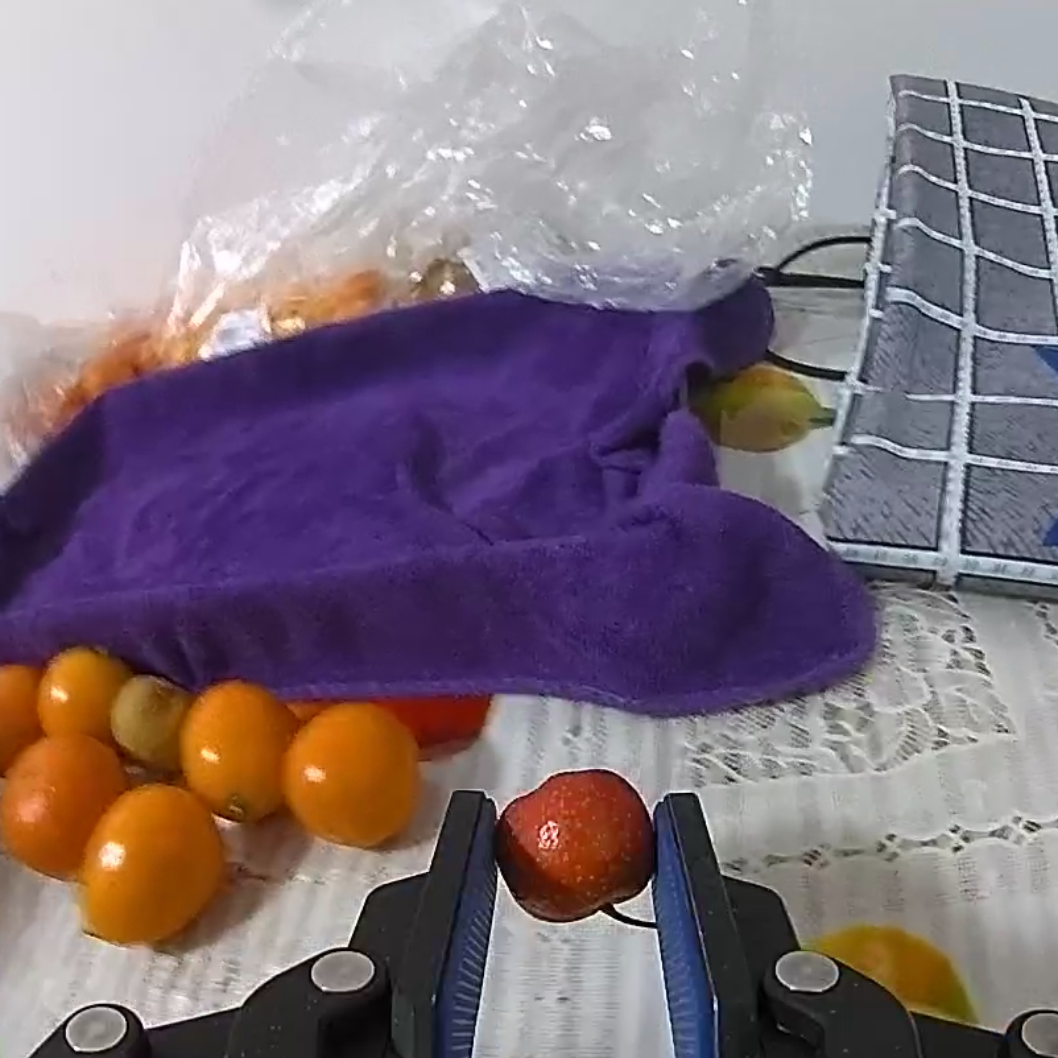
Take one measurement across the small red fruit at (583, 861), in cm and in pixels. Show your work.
Real span ≈ 2.0 cm
Endpoints: (550, 778), (602, 909)
Apparent span = √((602 - 550)² + (909 - 778)²) = 141 px
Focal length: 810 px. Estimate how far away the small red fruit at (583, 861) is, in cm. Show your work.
Distance from the camera = focal length · real span / apparent span = 810 · 2.0 / 141 = 11.5 cm
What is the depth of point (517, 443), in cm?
29.7
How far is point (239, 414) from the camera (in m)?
0.38
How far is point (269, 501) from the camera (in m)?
0.31
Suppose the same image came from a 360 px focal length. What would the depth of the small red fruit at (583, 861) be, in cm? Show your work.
Distance from the camera = focal length · real span / apparent span = 360 · 2.0 / 141 = 5.1 cm
